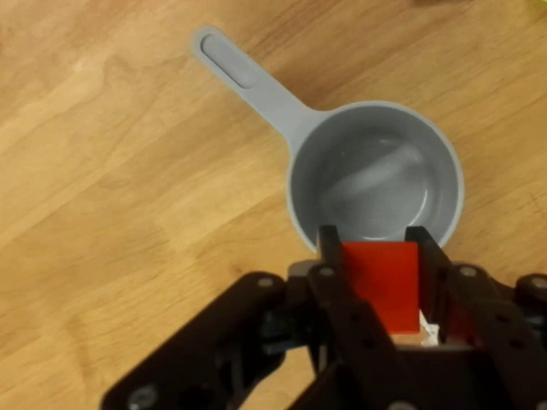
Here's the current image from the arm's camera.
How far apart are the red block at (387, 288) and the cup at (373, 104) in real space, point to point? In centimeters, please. approx. 9.6 centimeters
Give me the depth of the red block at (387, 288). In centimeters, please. approx. 14.7 centimeters
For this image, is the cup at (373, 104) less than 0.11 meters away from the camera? no
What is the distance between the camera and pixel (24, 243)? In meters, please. approx. 0.333 meters
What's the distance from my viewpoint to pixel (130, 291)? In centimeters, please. approx. 30.8 centimeters
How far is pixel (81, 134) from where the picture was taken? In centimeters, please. approx. 31.7 centimeters
